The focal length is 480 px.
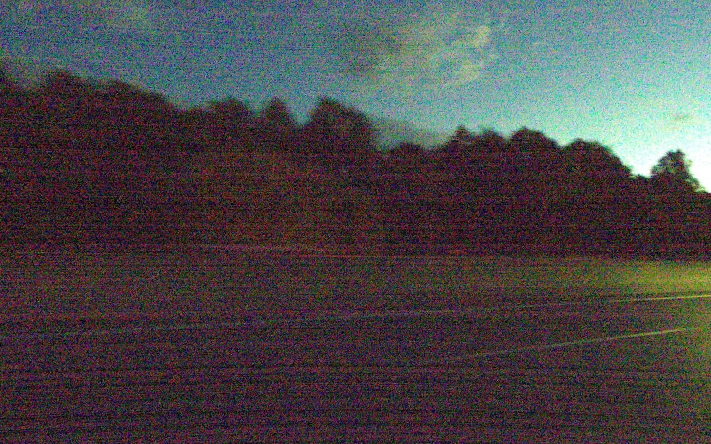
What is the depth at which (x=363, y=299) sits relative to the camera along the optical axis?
11.3m

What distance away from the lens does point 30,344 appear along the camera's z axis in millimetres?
6646

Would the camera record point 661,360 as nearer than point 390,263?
Yes

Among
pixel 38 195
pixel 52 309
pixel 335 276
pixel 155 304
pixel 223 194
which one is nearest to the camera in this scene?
pixel 52 309

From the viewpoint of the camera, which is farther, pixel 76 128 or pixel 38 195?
pixel 76 128

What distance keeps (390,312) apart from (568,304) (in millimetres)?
5760

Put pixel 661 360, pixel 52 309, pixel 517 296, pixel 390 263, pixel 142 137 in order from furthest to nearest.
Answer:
pixel 142 137 → pixel 517 296 → pixel 390 263 → pixel 52 309 → pixel 661 360

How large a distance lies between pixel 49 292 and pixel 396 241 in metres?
57.4

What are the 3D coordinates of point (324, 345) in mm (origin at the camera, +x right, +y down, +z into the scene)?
(-460, 1773, 7101)

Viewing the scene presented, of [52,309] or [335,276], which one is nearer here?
[52,309]

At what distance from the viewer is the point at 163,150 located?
196ft

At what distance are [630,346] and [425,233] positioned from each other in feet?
195

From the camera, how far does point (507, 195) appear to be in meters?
80.0

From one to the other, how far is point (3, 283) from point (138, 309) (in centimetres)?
211

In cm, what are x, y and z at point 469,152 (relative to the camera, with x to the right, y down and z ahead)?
(1857, -1080, 7856)

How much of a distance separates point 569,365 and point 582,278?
10497mm

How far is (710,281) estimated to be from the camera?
19.7 m

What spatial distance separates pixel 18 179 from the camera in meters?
48.4

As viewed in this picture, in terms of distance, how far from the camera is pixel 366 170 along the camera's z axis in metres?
65.0

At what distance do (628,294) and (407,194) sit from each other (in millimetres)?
45651

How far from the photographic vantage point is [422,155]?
71552 mm

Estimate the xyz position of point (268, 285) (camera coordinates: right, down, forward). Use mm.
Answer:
(-1862, 1316, 10308)

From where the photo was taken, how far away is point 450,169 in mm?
76840
